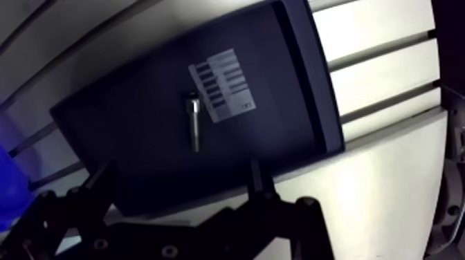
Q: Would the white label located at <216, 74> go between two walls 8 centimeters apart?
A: yes
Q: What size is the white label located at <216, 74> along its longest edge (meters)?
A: Probably 0.049 meters.
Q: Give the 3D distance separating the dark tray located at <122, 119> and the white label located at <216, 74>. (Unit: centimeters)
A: roughly 8.9 centimeters
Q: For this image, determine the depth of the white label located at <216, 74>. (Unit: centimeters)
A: 19.1 centimeters or so.
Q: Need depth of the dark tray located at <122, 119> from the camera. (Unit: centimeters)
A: Roughly 21.0 centimeters from the viewpoint.
